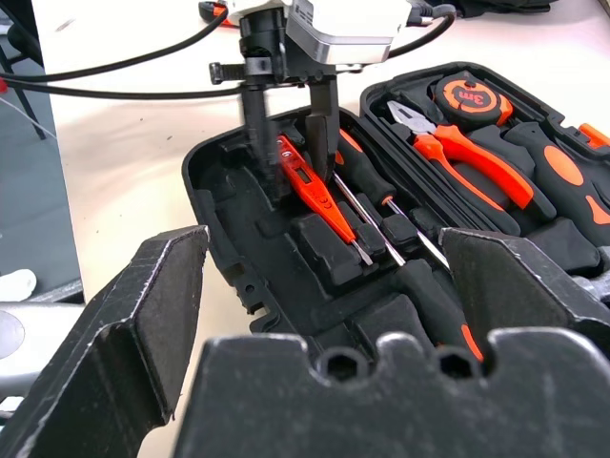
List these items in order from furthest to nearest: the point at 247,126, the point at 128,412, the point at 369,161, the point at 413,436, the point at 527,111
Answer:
1. the point at 527,111
2. the point at 369,161
3. the point at 247,126
4. the point at 128,412
5. the point at 413,436

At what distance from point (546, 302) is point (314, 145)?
21.6 centimetres

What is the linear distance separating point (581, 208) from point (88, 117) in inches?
15.21

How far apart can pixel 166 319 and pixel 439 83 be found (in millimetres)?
327

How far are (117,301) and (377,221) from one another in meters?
0.201

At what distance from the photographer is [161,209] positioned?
0.881 ft

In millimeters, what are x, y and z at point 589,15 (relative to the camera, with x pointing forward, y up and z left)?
(479, 272, -369)

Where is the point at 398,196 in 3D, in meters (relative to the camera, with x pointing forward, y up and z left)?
(0.260, 0.023, -0.068)

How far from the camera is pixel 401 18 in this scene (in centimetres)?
16.5

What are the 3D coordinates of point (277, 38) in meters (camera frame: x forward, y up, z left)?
(0.199, 0.101, 0.012)

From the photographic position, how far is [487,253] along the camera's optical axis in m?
0.079

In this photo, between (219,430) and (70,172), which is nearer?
(219,430)

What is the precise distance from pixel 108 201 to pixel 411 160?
21.9 centimetres

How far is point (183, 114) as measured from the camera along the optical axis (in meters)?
0.333

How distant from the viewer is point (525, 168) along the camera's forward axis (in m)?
0.268

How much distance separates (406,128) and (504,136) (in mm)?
77

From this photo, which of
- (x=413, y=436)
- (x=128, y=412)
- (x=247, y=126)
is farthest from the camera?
(x=247, y=126)

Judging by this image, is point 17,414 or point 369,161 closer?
point 17,414

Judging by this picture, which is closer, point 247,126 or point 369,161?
point 247,126

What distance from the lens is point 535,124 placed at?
297 mm

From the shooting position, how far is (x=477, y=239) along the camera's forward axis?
0.272ft

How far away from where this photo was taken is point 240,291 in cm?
20.0

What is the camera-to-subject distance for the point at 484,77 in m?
0.336
